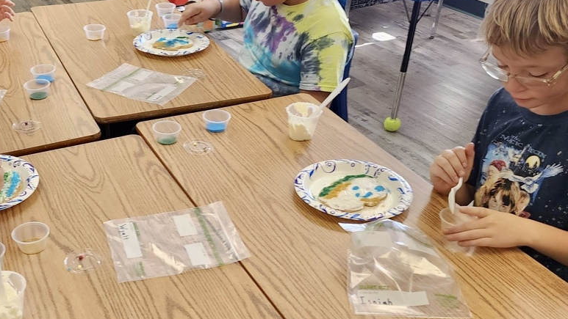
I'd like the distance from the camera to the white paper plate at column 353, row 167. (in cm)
approx. 160 centimeters
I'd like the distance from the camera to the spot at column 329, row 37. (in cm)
approx. 194 centimeters
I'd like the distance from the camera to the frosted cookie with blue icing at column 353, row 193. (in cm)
approx. 155 centimeters
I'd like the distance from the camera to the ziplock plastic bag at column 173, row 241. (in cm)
approx. 142 centimeters
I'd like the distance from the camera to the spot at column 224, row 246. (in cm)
approx. 142 centimeters
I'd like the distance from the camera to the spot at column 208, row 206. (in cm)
approx. 151 centimeters
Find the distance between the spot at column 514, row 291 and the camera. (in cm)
approx. 134 centimeters
